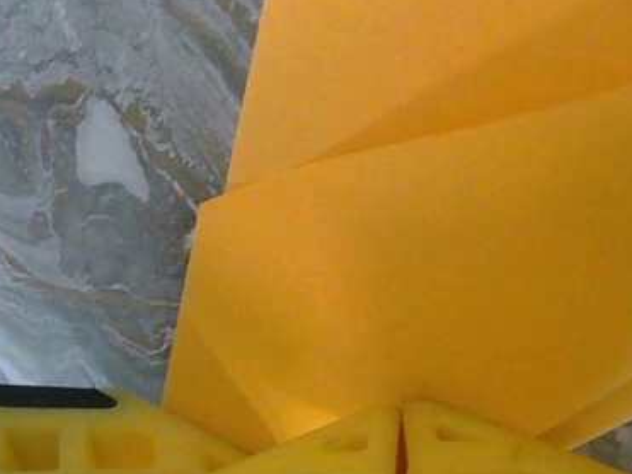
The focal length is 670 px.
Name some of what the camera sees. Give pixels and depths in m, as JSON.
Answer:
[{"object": "paper plane", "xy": [532, 217], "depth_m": 0.070}]

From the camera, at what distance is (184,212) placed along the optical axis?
4.60 inches

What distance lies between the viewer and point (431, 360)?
0.086 metres

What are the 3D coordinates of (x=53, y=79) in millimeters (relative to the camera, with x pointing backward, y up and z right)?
(-132, 30, -50)

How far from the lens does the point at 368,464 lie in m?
0.074

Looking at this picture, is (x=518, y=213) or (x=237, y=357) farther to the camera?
(x=237, y=357)

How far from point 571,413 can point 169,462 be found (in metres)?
0.065

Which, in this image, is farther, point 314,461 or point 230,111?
point 230,111

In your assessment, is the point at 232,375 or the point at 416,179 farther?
the point at 232,375

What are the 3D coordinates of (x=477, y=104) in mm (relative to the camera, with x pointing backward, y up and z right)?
(-71, 14, 18)

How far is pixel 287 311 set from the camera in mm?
101

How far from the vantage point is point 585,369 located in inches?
2.82

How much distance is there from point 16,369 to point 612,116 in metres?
0.159

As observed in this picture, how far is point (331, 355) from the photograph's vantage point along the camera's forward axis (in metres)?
0.098

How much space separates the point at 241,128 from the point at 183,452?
0.054m

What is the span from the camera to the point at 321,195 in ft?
0.296

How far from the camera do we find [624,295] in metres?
0.066
